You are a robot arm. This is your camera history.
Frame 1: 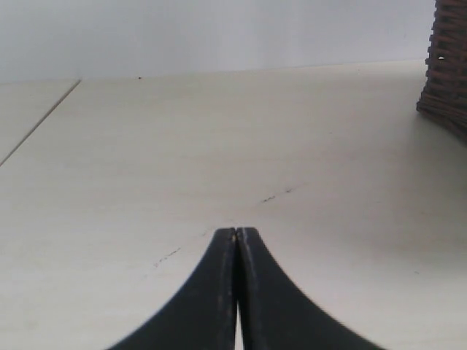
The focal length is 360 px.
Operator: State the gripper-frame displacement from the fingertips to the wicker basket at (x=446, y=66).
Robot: Should be 0.240 m to the right, 0.026 m up and 0.320 m forward.
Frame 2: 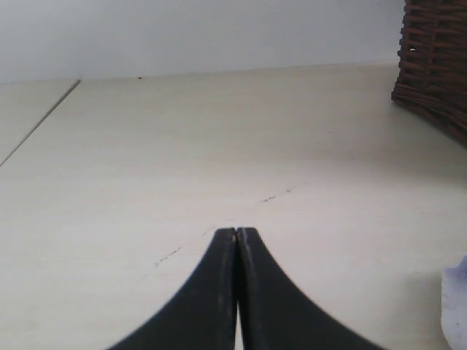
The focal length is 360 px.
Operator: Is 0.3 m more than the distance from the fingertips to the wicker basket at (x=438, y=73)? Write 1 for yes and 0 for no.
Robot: 0
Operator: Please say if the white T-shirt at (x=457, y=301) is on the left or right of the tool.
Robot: Pretty sure it's right.
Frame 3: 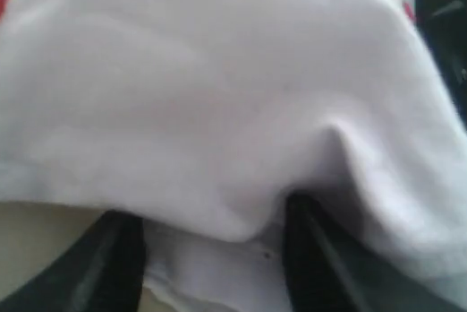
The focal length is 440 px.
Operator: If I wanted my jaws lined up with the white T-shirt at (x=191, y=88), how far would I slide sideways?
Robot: Just about 0.005 m to the left.
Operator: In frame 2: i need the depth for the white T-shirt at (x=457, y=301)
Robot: The white T-shirt at (x=457, y=301) sits about 0.263 m away.
